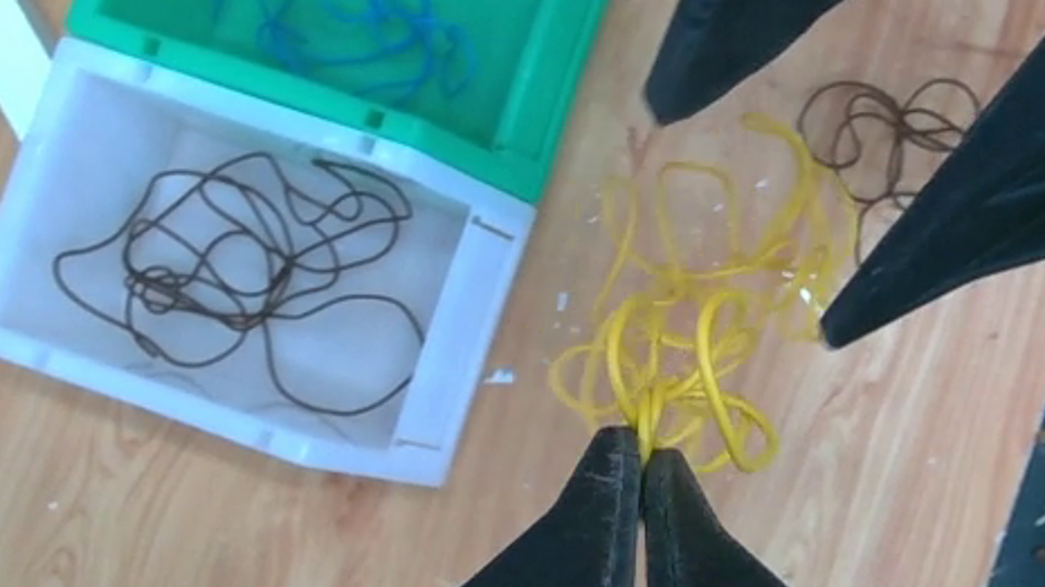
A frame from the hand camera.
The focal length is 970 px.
Q: If the white plastic bin at (135,120) were pushed to the left in the image, would it end up nearer the photo's centre?
A: no
Q: Is the white plastic bin at (135,120)'s pixel x-coordinate greater than half the image width?
A: no
